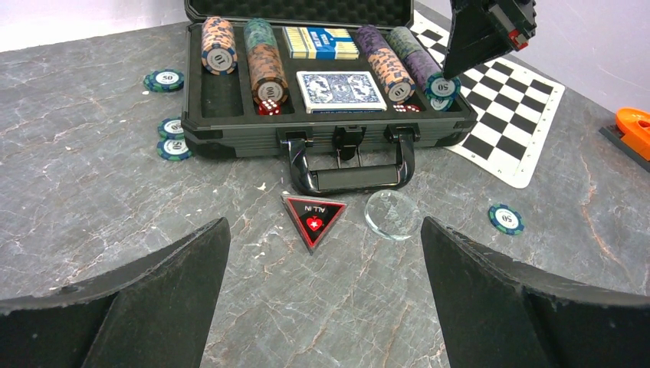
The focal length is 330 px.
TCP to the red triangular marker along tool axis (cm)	10
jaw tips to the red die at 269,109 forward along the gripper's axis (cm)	20
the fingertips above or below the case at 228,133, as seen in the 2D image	below
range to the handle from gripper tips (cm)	18
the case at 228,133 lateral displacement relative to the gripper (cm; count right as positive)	-9
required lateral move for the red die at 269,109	left
